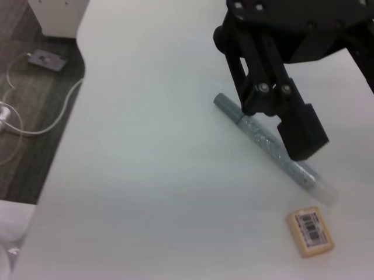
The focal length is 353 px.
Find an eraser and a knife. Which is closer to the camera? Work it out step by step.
Eraser: at (309, 231), depth ~ 25.6 cm
Knife: at (268, 143), depth ~ 29.5 cm
Depths: 25.6 < 29.5
Answer: eraser
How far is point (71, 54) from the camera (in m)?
1.381
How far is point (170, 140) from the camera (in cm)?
30.9
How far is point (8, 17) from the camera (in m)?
1.483
